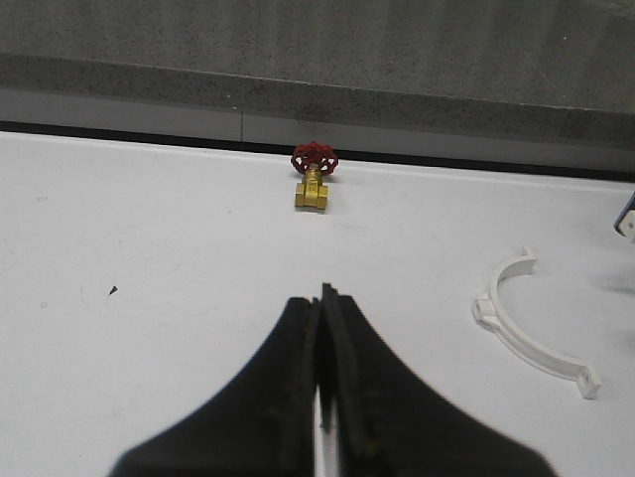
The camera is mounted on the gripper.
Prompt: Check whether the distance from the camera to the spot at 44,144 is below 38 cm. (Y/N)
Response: N.

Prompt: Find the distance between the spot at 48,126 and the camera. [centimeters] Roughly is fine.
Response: 58 cm.

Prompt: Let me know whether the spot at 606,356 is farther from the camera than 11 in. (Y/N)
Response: Y.

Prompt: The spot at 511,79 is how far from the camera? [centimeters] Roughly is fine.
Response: 59 cm.

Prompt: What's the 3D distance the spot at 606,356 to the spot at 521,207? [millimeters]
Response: 199 mm.

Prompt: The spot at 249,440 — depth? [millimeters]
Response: 61 mm.

